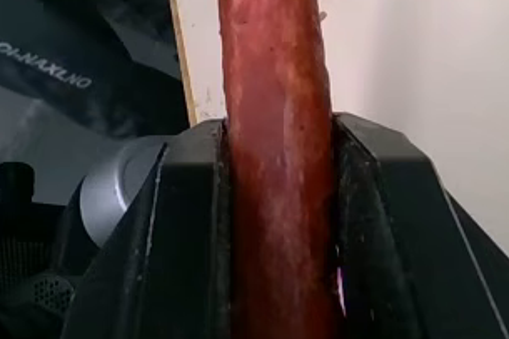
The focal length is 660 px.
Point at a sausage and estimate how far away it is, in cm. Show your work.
Location: (276, 99)
Opposite edges: (231, 170), (333, 167)
Apparent size = √((333 − 231)² + (170 − 167)²) = 102 px
Actual size ≈ 1.3 cm
Distance from the camera = focal length × actual size ÷ apparent size = 660 × 1.3 ÷ 102 = 8.4 cm
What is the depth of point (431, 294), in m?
0.060
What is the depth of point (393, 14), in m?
0.230
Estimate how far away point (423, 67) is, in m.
0.215
